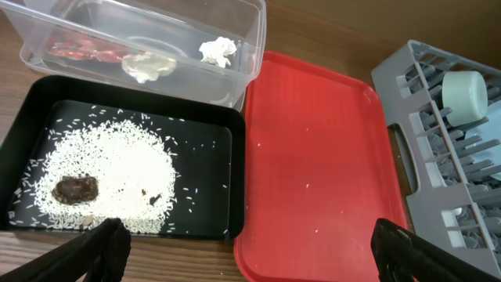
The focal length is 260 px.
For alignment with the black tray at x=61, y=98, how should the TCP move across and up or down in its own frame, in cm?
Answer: Left 25.5 cm; down 2.4 cm.
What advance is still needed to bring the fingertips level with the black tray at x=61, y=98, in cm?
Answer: 25.8 cm.
